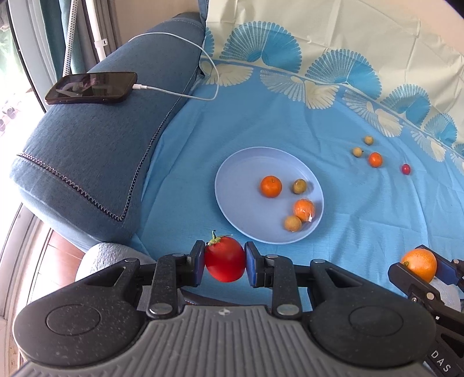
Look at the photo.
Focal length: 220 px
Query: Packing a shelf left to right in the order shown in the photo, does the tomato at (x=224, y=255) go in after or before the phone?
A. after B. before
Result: A
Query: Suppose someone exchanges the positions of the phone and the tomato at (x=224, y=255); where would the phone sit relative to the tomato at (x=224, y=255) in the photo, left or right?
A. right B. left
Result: A
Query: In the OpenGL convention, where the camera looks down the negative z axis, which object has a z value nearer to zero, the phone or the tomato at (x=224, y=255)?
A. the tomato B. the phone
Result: A
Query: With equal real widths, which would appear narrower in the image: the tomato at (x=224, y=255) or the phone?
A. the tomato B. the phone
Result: B
